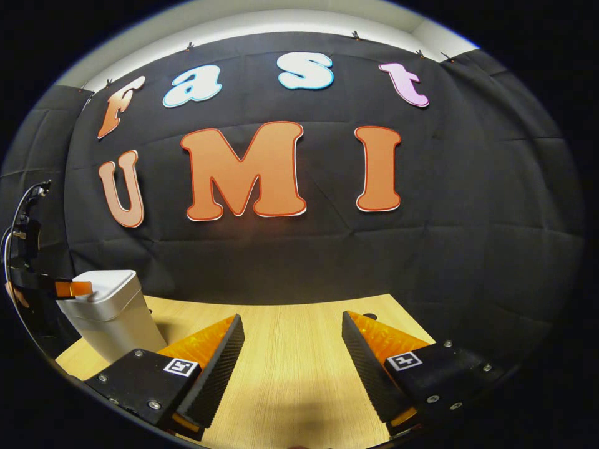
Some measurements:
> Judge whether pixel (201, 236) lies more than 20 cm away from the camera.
Yep.
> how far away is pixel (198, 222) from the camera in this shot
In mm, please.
Around 548 mm.
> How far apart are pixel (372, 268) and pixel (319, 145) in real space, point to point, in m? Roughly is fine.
Around 0.48 m.
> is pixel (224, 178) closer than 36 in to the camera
Yep.
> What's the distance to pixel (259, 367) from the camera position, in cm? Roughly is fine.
Around 35 cm.
